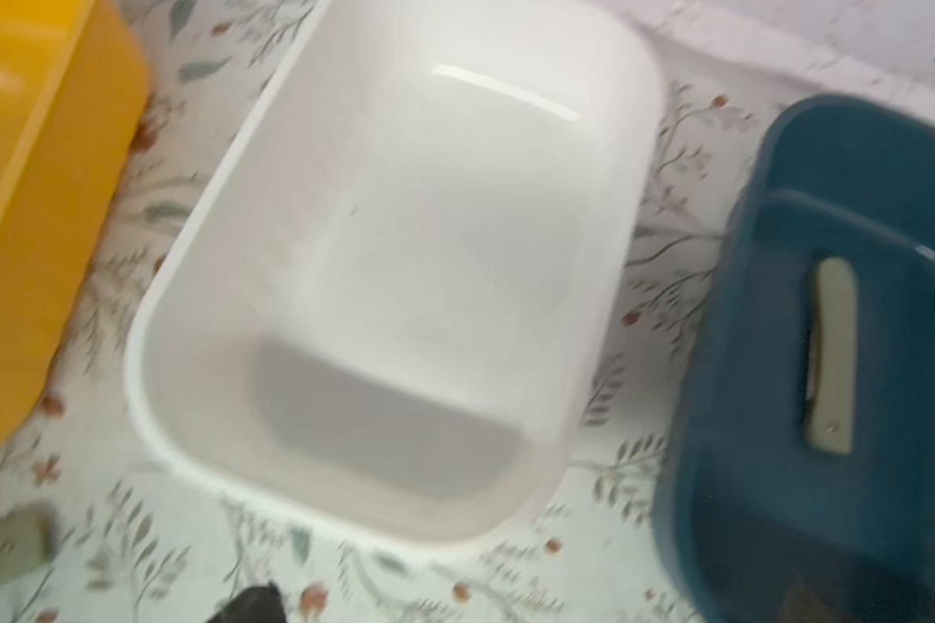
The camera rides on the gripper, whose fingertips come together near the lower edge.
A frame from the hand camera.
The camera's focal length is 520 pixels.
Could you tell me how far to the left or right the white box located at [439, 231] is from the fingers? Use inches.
Best guess: 2.0 inches to the left.
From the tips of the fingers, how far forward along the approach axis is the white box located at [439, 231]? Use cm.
Around 20.8 centimeters forward.
